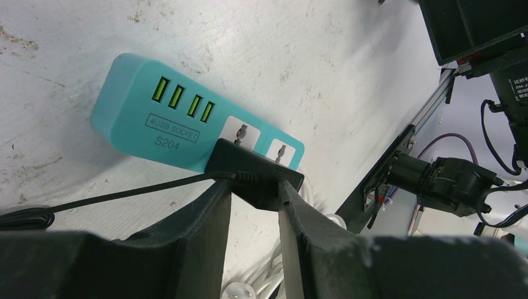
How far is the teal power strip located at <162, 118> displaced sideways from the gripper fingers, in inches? left 1.9 inches
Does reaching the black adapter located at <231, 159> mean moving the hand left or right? left
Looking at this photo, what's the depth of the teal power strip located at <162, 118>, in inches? 5.5 inches
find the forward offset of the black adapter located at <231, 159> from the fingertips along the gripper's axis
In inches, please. 0.7 inches
